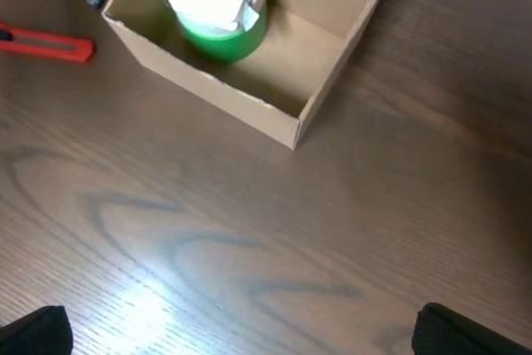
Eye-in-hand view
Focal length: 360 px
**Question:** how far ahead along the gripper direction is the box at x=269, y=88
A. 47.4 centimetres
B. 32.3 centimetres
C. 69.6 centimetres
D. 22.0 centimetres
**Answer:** B

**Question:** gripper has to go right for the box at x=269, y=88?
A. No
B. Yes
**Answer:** B

